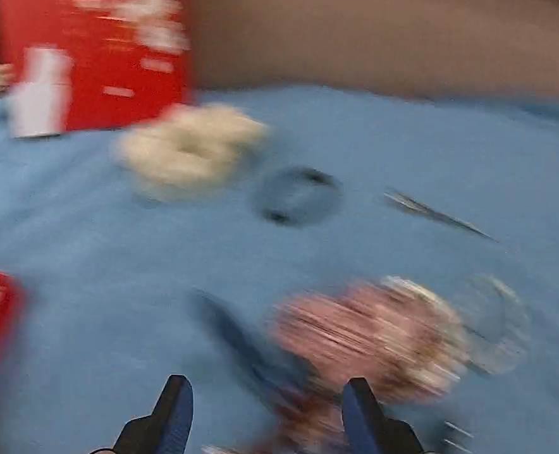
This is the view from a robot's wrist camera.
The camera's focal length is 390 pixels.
Point (x=513, y=449) or point (x=427, y=168), farther from camera?
=> point (x=427, y=168)
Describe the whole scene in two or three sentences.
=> A blurry view shows several small items scattered over a blue surface, including a cream bunched item, a dark ring, a thin pointed metallic item and a pink bunched item. A red item with pale markings stands at the top left, and a plain brownish area lies behind the surface. Two dark gripper fingertips show at the bottom edge.
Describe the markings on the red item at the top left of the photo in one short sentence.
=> It is red with blurry white or pale patches and streaks on it.
Estimate how far from the lens the thin metallic pin @ (x=436, y=214) is.
=> 28.8 cm
which is nearer, the cream scrunchie @ (x=191, y=152) or point (x=391, y=360)
=> point (x=391, y=360)
From where the camera sits, does the blue cloth @ (x=525, y=417) lie nearer than point (x=85, y=281)? Reply YES or NO.
=> YES
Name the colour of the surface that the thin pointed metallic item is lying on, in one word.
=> Blue
